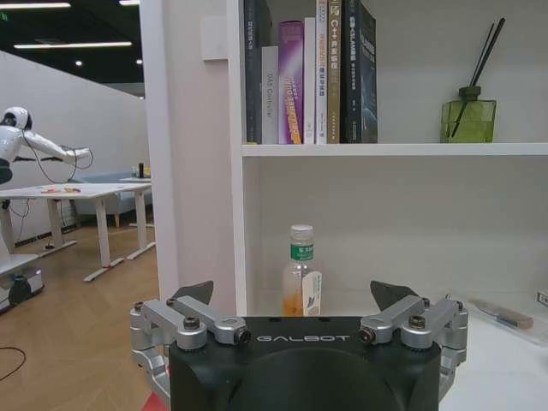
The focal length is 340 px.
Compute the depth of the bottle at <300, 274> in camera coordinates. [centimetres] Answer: Around 58.2 centimetres.
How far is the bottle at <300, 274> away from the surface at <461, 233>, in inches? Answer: My estimate is 17.1 inches.
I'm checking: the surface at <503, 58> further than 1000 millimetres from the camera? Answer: Nope
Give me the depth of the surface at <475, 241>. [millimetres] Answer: The depth is 774 millimetres.
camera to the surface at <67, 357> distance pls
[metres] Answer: Roughly 1.830 metres from the viewpoint.
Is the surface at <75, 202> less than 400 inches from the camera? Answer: Yep
